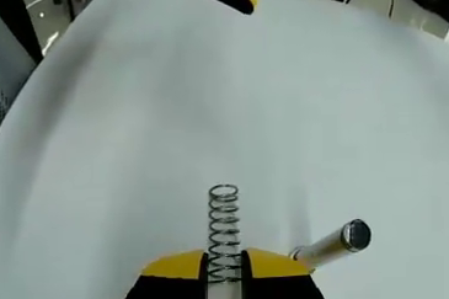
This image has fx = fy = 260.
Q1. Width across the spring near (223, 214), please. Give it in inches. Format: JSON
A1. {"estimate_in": 0.6}

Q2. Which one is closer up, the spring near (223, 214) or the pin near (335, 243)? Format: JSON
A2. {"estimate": "pin"}

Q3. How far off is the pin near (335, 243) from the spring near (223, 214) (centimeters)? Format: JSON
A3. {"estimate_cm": 6.8}

